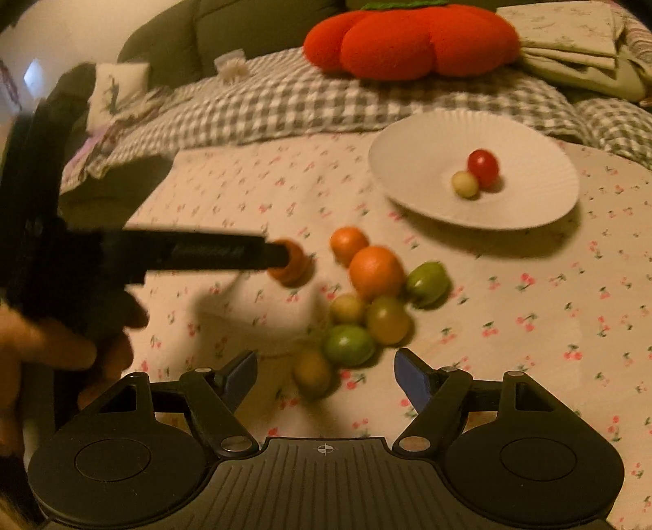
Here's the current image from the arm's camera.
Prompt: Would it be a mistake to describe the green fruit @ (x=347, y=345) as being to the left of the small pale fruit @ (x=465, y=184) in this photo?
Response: no

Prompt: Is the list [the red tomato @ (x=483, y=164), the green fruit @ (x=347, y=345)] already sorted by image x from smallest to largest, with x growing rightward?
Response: no

